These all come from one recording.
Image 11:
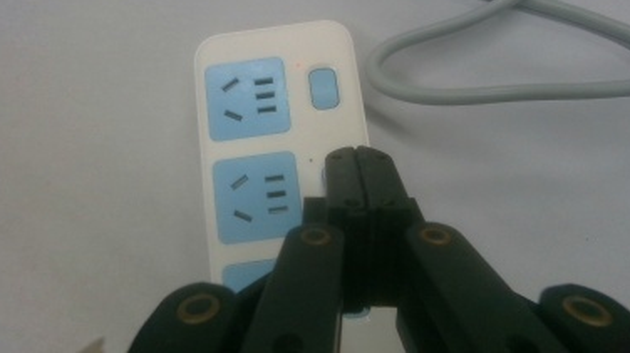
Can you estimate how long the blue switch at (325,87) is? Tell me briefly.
Around 1.8 cm, longest side.
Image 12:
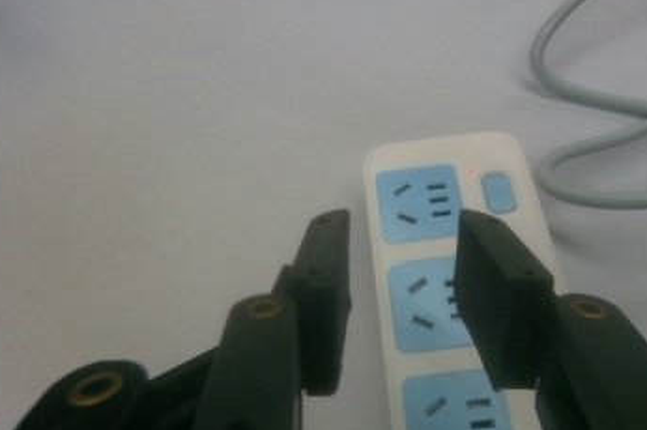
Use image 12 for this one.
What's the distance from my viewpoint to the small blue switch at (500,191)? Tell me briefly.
About 16.8 cm from the camera.
